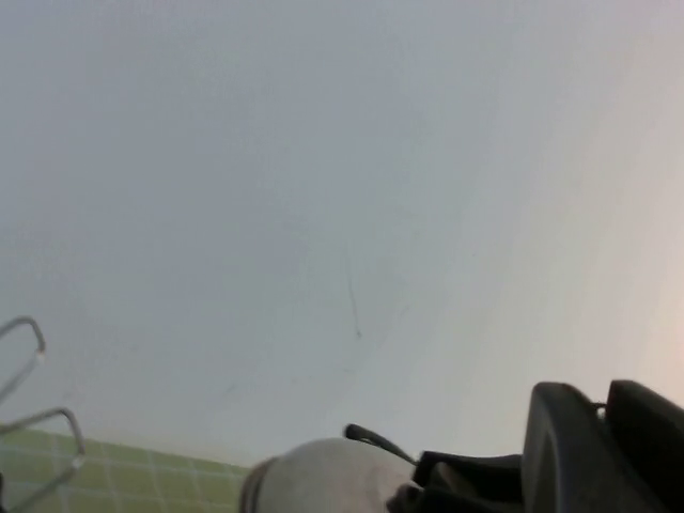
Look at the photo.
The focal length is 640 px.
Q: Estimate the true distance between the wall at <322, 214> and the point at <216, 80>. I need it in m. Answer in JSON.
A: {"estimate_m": 0.16}
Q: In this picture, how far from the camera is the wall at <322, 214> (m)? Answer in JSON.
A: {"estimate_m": 0.61}
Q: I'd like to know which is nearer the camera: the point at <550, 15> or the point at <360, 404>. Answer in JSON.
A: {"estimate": "point at <550, 15>"}
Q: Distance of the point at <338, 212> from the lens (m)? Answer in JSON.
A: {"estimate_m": 0.61}
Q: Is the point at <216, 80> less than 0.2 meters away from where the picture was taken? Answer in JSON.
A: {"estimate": false}
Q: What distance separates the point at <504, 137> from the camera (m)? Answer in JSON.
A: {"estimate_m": 0.64}
